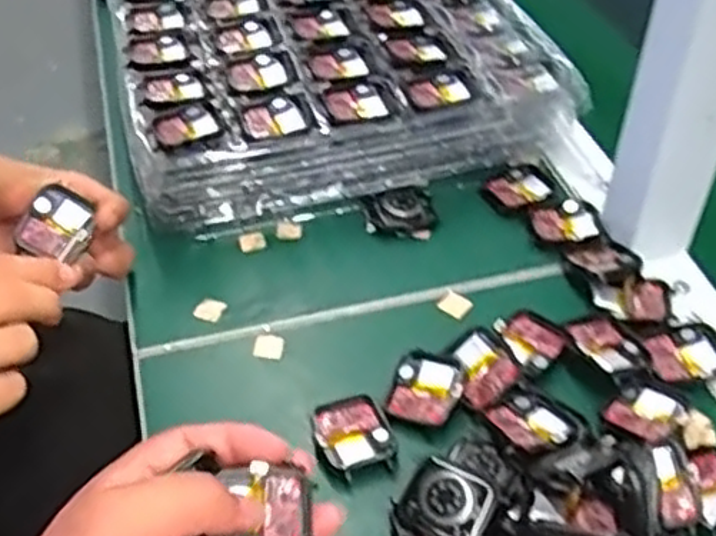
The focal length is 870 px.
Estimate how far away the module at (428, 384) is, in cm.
45.5
